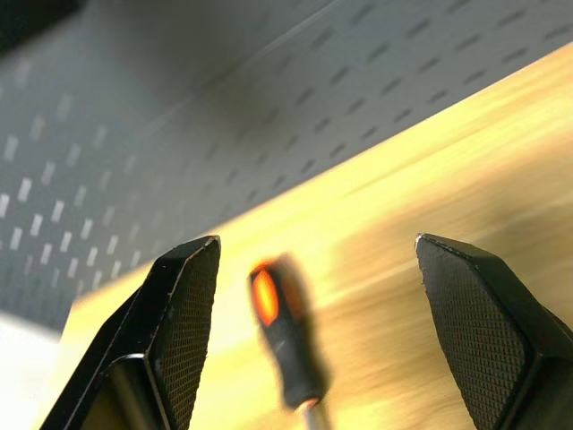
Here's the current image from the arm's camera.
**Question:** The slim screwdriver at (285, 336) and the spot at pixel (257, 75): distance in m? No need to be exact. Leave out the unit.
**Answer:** 0.17

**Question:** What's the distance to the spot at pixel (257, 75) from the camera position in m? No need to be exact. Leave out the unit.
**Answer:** 0.23

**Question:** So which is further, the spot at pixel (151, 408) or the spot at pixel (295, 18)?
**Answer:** spot at pixel (295, 18)

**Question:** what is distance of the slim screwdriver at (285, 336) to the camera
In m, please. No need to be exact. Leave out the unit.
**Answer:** 0.20

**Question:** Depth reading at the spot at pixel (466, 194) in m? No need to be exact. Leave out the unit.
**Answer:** 0.22

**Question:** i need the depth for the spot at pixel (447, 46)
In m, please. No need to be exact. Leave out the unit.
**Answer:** 0.24

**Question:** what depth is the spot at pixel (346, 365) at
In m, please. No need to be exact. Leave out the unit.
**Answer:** 0.20

